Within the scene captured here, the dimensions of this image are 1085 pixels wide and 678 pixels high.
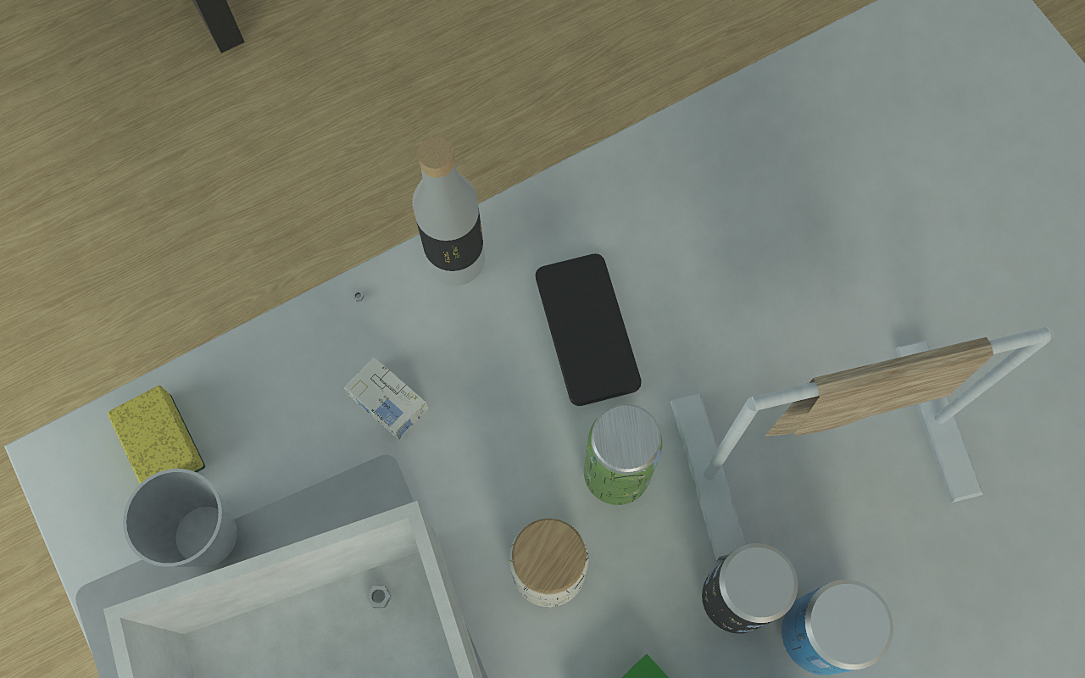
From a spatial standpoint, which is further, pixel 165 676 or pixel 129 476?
pixel 129 476

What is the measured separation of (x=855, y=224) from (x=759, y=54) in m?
0.921

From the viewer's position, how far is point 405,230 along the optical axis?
1923 mm

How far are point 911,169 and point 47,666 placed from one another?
1397 millimetres

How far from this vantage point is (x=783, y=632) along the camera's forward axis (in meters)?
1.048

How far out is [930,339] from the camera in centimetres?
115.3

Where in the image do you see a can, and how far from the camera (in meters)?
(749, 588), 0.954 meters

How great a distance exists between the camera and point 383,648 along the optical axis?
3.460ft

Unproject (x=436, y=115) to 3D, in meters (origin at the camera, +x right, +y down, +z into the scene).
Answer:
(-0.184, -0.389, 1.993)

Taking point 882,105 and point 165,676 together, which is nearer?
point 165,676

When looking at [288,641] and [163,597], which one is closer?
[163,597]

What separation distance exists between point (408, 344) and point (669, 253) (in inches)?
11.21

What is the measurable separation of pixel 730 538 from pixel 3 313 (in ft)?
4.429

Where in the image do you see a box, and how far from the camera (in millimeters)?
(386, 397), 1106 millimeters

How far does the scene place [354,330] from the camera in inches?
45.63

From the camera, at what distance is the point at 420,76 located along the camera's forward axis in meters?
2.018

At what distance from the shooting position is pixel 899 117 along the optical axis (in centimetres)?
123.5

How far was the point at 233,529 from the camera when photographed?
1.068 meters

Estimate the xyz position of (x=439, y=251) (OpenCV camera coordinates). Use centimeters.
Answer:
(-9.8, -8.4, 109.2)
